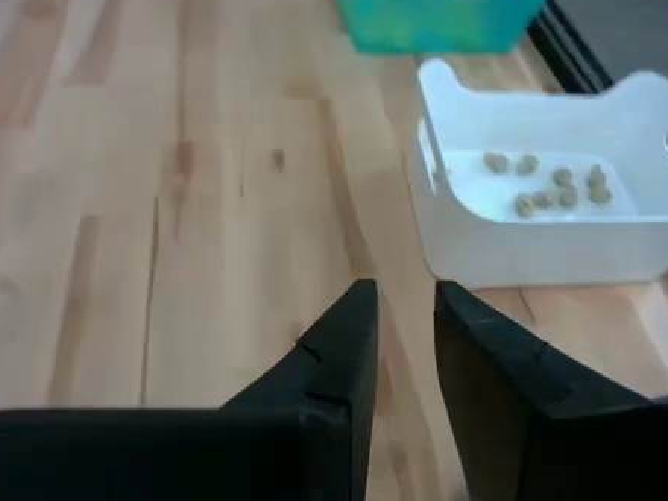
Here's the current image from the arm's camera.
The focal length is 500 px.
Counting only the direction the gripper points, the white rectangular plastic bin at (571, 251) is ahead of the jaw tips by 7 inches.
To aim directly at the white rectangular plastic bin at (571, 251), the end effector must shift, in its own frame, down.
